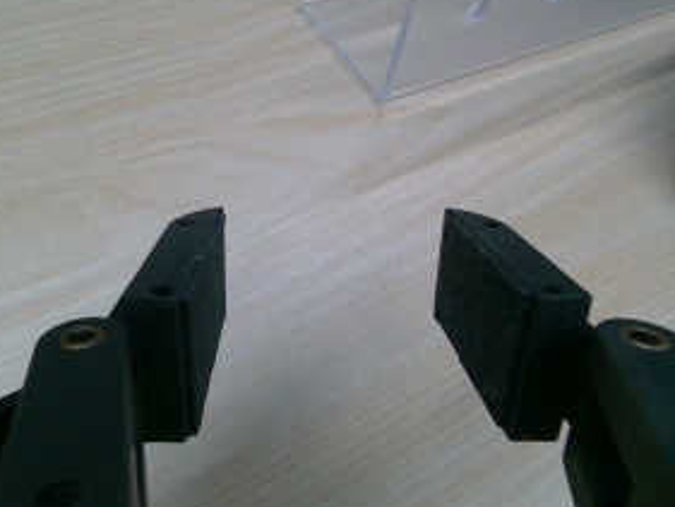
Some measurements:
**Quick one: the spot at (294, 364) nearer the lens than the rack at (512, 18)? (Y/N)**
Y

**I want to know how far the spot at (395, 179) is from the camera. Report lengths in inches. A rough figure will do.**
~7 inches

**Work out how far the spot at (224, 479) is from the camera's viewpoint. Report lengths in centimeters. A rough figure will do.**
~12 centimeters

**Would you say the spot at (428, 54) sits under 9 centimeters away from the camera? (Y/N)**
N

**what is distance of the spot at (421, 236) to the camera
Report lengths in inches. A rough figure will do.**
~7 inches

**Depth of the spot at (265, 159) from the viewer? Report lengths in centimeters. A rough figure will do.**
~18 centimeters

